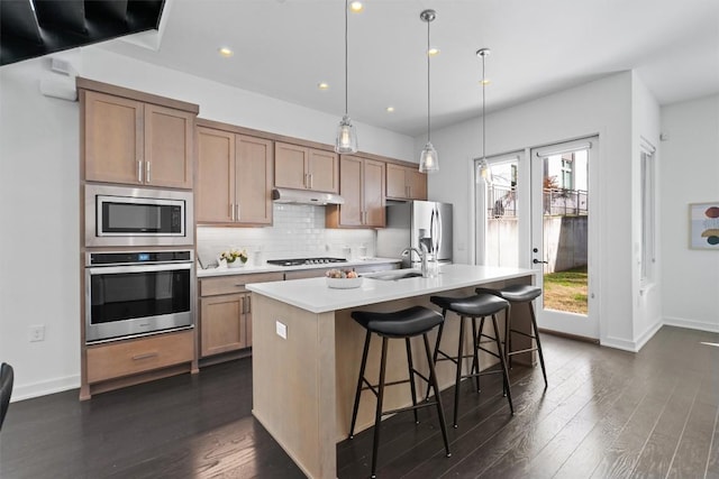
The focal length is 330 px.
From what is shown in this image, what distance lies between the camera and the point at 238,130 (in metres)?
3.64

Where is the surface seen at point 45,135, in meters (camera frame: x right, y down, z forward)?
(-2.61, -0.87, 2.78)

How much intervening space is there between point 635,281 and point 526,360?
1.61m

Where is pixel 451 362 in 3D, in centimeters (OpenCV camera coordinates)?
(76, 103, 279)

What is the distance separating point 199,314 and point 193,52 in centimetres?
249

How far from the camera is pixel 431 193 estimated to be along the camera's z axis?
5703 mm

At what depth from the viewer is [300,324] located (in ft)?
5.83

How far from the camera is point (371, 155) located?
491cm

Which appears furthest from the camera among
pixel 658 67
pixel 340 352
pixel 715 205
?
pixel 715 205

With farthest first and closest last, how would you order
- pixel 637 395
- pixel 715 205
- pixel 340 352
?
pixel 715 205 → pixel 637 395 → pixel 340 352

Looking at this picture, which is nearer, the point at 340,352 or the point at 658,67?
the point at 340,352

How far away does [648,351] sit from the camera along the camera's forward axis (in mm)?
3543

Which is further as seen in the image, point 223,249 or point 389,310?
point 223,249

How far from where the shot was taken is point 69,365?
2.85 m

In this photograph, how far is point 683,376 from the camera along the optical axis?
2924 mm

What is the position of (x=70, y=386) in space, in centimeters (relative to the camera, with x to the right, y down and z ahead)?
(-244, 124, 282)

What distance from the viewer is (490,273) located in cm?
286

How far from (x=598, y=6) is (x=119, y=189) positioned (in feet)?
13.2

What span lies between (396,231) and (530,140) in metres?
2.17

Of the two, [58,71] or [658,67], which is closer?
[58,71]

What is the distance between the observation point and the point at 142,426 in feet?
7.27

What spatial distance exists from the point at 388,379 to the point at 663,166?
4.97 metres

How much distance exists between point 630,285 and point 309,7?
4.11m
